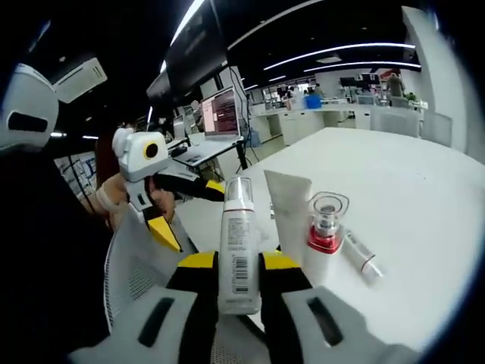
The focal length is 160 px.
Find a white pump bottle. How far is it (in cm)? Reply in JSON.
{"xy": [239, 246], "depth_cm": 10.9}
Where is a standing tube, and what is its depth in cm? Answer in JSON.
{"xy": [289, 212], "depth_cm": 16.7}
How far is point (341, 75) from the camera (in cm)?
366.3
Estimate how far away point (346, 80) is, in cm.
335.5
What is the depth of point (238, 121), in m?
0.630
